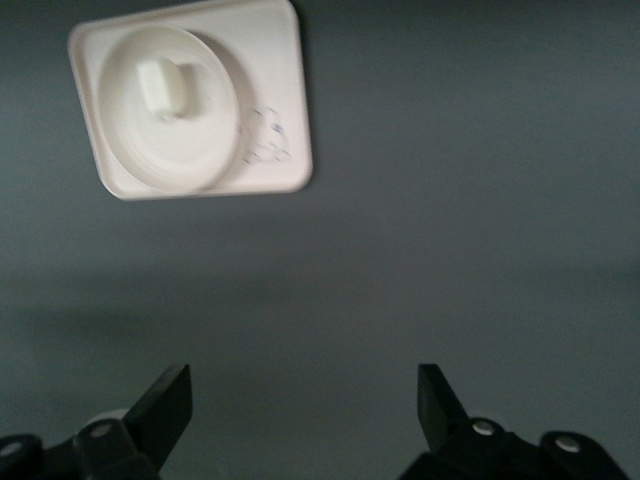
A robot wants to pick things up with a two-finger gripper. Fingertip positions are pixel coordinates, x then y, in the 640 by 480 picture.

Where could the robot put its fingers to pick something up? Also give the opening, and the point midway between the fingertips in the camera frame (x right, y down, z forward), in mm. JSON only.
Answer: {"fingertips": [[164, 51], [177, 126]], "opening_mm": 87, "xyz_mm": [-184, -184, 467]}

